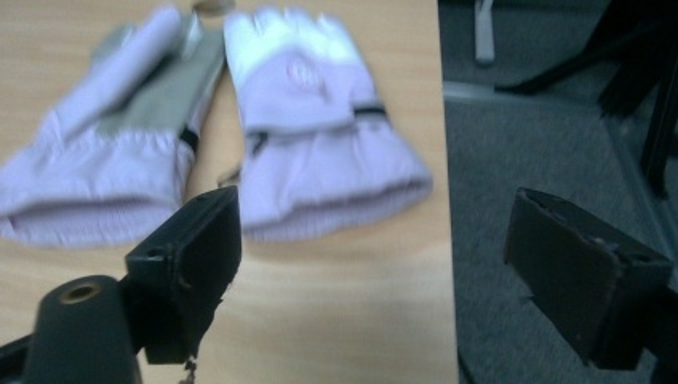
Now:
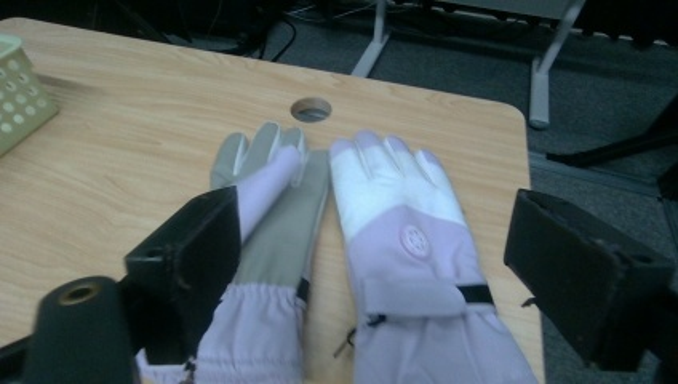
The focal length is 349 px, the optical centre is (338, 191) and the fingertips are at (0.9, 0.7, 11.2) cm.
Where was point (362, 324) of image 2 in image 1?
[248, 154]
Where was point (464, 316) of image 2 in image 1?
[356, 130]
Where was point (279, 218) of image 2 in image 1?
[163, 81]
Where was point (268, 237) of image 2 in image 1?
[148, 96]
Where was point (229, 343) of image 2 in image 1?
[91, 178]
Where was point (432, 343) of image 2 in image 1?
[319, 152]
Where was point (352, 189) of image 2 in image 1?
[243, 46]
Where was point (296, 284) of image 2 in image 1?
[178, 129]
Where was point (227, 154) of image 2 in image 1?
[112, 40]
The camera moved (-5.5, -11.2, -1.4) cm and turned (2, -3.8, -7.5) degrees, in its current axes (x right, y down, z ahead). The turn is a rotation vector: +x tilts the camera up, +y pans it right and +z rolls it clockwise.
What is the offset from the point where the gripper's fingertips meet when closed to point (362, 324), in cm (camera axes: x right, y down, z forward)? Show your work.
Match in image 1: (248, 154)
Lens distortion: small
With the camera's turn undone = (248, 154) rotated by (-2, 3.8, 7.5) degrees = (277, 157)
Disparity in y = 157 - 324 = -167 px
Pixels from centre = 157 - 191 = -34 px
Depth = (focal length × move down - pixels from centre × move ahead) / disparity = (349 × (-11.2) - (-34) × (-1.4)) / (-167) = (-3908.8 - 47.6) / (-167) = -3956.4 / (-167) = 23.7 cm
Right of the camera = (x - centre x) × depth / focal length = (362 - 338) × 23.7 / 349 = 1.6 cm
Down from the camera = (y - centre y) × depth / focal length = (324 - 191) × 23.7 / 349 = 9.0 cm
Offset = (right, down, depth) - fingertips = (1.6, 9.0, 23.7) - (0.9, 0.7, 11.2) = (0.7, 8.3, 12.5) cm
Would closing now pinch that exact spot? no
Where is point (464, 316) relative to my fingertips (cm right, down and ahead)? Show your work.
Match in image 1: (356, 130)
Lens distortion: small
With the camera's turn undone = (356, 130) rotated by (-2, 3.8, 7.5) degrees = (386, 146)
Disparity in y = 146 - 316 = -170 px
Pixels from centre = 146 - 191 = -45 px
Depth = (focal length × move down - pixels from centre × move ahead) / disparity = (349 × (-11.2) - (-45) × (-1.4)) / (-170) = (-3908.8 - 63) / (-170) = -3971.8 / (-170) = 23.4 cm
Right of the camera = (x - centre x) × depth / focal length = (464 - 338) × 23.4 / 349 = 8.4 cm
Down from the camera = (y - centre y) × depth / focal length = (316 - 191) × 23.4 / 349 = 8.4 cm
Offset = (right, down, depth) - fingertips = (8.4, 8.4, 23.4) - (0.9, 0.7, 11.2) = (7.5, 7.7, 12.2) cm
Would closing now pinch that exact spot? no
